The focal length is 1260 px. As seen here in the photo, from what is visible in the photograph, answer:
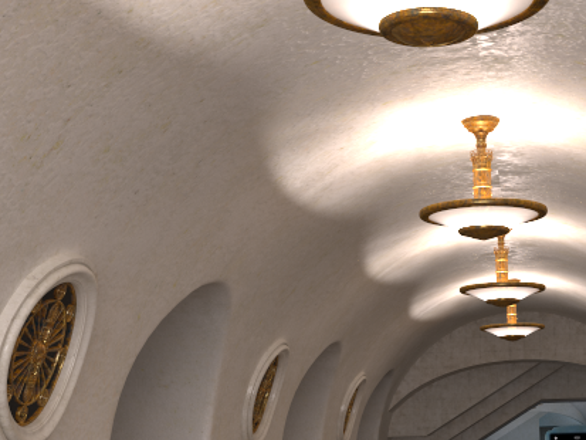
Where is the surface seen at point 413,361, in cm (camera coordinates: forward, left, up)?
(2368, -227, -267)

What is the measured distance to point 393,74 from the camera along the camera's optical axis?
28.1 feet

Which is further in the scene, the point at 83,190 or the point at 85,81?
the point at 83,190

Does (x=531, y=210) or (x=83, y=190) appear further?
(x=531, y=210)

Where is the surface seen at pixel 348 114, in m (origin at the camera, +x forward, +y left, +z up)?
(9.14, -0.40, 0.75)

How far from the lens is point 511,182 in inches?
481

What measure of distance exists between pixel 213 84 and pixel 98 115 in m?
0.89

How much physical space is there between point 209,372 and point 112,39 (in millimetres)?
5804

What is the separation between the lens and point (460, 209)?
373 inches

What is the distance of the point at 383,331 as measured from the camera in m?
18.7

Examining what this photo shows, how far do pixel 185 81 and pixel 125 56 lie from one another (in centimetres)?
72

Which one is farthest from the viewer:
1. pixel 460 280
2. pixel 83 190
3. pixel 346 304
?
pixel 460 280

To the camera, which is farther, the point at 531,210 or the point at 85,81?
the point at 531,210

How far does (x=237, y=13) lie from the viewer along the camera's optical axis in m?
6.84

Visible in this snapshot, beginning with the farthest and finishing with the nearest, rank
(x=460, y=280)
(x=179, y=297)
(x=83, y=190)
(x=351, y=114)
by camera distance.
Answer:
(x=460, y=280) > (x=179, y=297) > (x=351, y=114) > (x=83, y=190)

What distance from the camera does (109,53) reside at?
6449mm

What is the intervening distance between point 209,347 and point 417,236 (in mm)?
3541

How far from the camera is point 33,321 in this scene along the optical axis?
7461mm

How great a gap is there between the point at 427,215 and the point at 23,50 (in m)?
4.48

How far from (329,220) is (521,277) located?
26.4 feet

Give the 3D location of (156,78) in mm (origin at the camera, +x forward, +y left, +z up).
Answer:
(7002, 717, 748)

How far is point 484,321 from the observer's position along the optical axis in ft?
78.4

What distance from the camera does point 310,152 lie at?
9.57 meters
